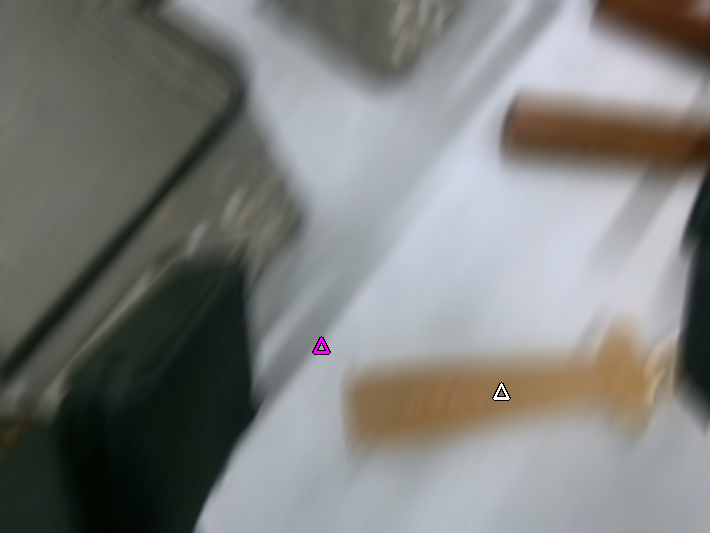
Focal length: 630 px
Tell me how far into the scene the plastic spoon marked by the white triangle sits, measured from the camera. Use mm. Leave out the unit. 163
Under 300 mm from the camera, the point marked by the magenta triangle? yes
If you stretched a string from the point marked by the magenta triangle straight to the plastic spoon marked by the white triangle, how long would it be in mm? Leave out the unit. 51
